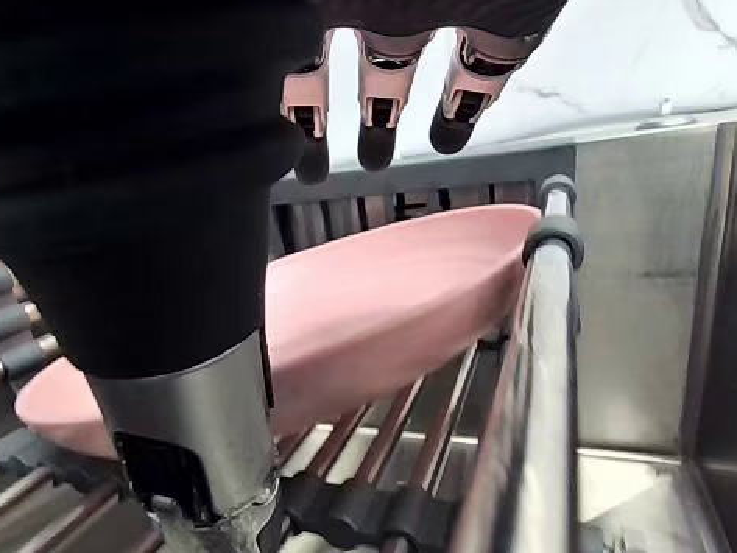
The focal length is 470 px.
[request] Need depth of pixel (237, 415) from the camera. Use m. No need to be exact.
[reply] I'd estimate 0.07 m.
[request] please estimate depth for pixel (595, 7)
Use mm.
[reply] Maybe 401 mm.
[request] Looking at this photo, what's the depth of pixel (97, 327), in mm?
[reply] About 53 mm from the camera.
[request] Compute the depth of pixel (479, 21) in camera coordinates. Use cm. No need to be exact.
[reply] That's 8 cm.
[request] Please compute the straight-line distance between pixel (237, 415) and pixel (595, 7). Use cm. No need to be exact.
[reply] Roughly 45 cm.
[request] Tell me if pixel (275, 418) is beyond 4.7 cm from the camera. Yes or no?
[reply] yes
